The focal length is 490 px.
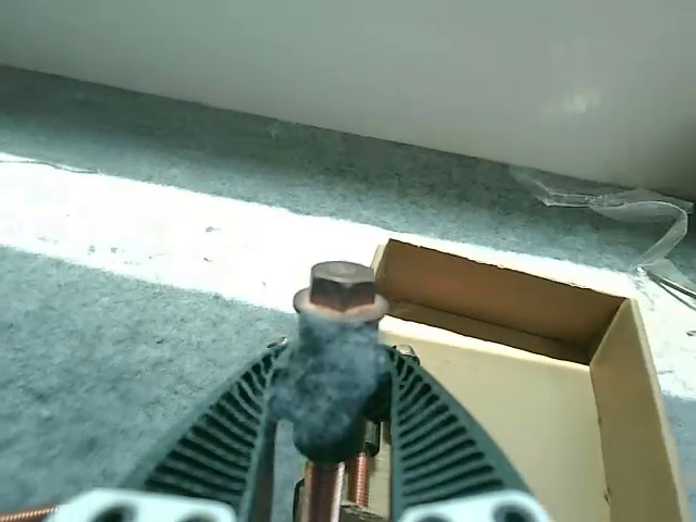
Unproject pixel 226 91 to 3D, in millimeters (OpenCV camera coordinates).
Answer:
(-127, -161, 466)

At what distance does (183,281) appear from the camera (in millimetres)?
308

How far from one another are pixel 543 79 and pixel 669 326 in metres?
0.224

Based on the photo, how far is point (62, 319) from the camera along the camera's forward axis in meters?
0.275

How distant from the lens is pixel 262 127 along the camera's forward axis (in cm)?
46.0

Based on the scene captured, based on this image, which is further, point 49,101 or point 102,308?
point 49,101

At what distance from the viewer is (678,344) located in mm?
329

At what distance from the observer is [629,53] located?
399mm

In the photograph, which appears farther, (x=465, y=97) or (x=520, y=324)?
(x=465, y=97)

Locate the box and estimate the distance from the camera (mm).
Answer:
[524,424], 266 mm

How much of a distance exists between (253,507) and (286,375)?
34 millimetres

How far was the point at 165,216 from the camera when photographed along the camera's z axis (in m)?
0.349

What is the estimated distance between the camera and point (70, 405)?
23.9 centimetres

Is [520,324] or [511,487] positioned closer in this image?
[511,487]

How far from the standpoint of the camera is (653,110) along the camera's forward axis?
1.395ft

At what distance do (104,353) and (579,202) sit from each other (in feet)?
1.277

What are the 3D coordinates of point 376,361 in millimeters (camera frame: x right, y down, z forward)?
(4, 23, 112)

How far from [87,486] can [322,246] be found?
19.8 cm
